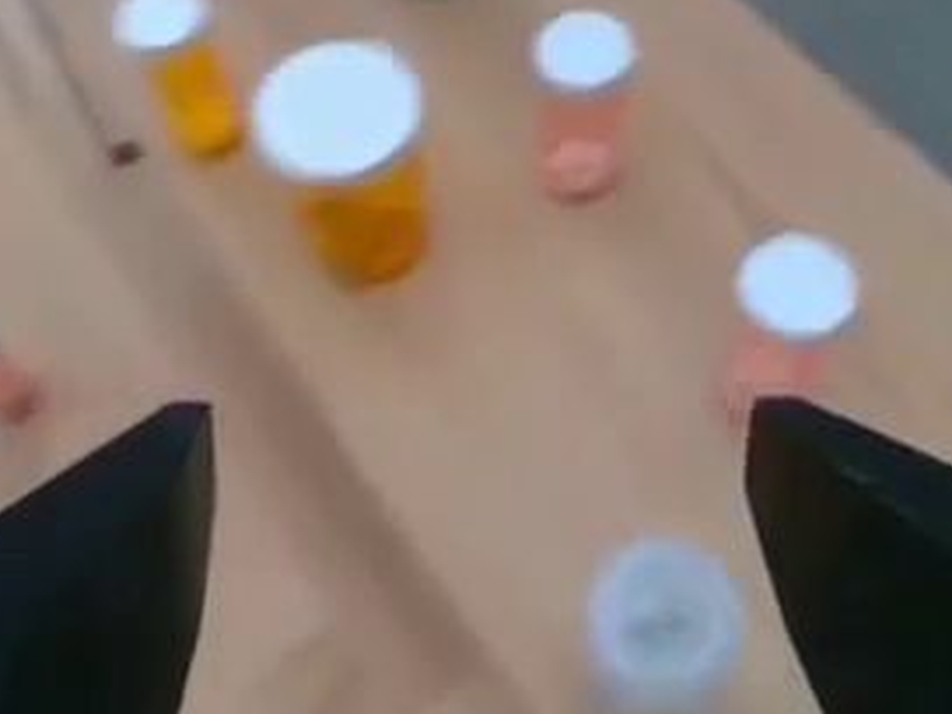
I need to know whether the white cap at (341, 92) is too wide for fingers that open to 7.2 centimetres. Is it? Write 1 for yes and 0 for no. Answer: 0
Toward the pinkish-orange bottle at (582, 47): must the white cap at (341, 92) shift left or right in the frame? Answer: Right.
